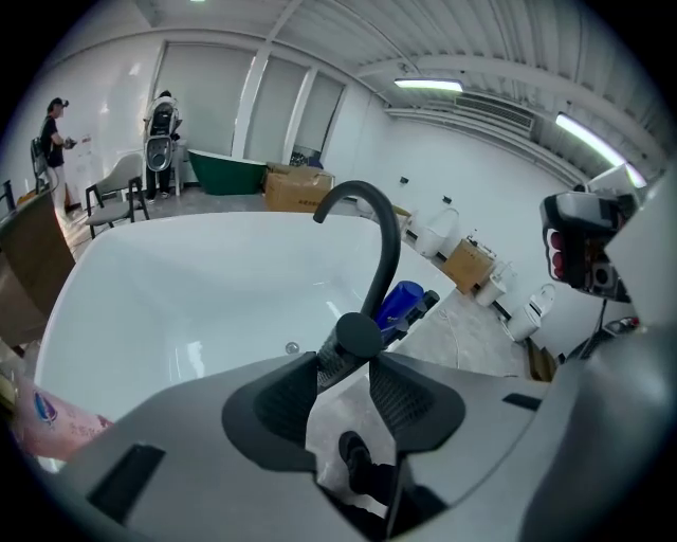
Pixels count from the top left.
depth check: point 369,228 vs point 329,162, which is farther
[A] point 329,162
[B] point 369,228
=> A
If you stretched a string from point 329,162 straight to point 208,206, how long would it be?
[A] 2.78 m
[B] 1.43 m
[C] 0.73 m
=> A
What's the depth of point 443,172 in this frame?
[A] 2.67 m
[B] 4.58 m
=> A
